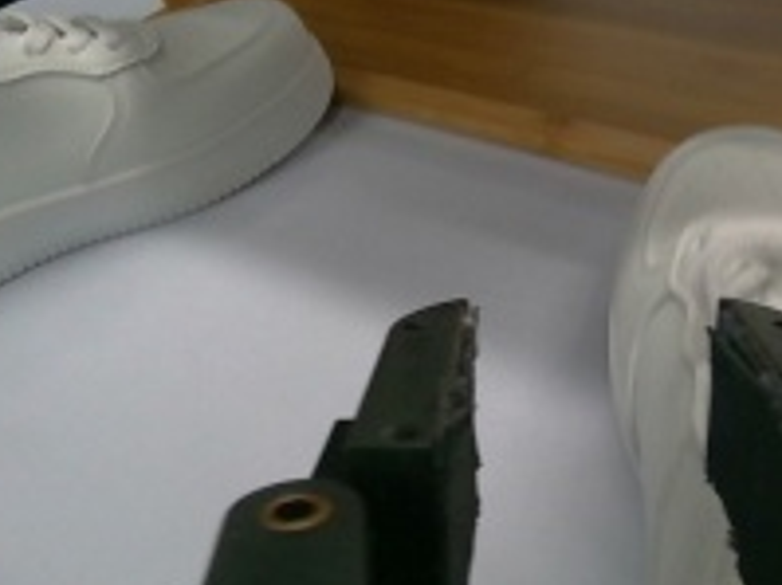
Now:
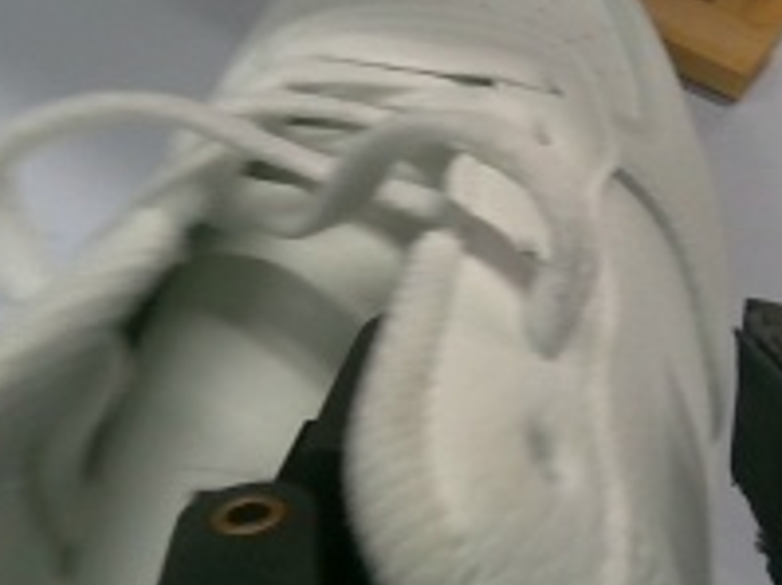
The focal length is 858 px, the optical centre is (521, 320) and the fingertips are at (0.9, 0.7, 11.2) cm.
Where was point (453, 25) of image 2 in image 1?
out of view
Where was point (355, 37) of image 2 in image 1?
[758, 221]
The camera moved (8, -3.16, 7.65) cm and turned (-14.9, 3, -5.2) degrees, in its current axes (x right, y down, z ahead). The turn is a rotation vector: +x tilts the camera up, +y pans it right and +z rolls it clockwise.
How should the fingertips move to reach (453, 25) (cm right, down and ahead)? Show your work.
Same point in image 1: out of view, so can't triangulate
Depth by eye ~ 14.4 cm
Right of the camera = (x - centre x) * depth / focal length = (453 - 521) * 14.4 / 858 = -1.1 cm
Down from the camera = (y - centre y) * depth / focal length = (25 - 320) * 14.4 / 858 = -5.0 cm
From the fingertips = (right, down, depth) - fingertips = (-1.1, -5.0, 14.4) - (0.9, 0.7, 11.2) = (-2.0, -5.7, 3.2) cm
If I closed now, would that point be between the fingertips? no
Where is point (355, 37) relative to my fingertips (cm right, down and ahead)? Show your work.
Same point in image 1: (758, 221)
Lens distortion: small
Corrected for the turn = (758, 221) rotated by (14.9, -3, 5.2) degrees = (742, 7)
Shift in x = 742 - 355 = 387 px
Pixels from centre = 742 - 521 = 221 px
Depth = (focal length * move right - pixels from centre * move ahead) / shift = (858 * 8 - 221 * 7.65) / 387 = (6864 - 1690.65) / 387 = 5173.35 / 387 = 13.4 cm
Right of the camera = (x - centre x) * depth / focal length = (355 - 521) * 13.4 / 858 = -2.6 cm
Down from the camera = (y - centre y) * depth / focal length = (37 - 320) * 13.4 / 858 = -4.4 cm
From the fingertips = (right, down, depth) - fingertips = (-2.6, -4.4, 13.4) - (0.9, 0.7, 11.2) = (-3.5, -5.1, 2.2) cm
If I closed now, would that point be between the fingertips? no
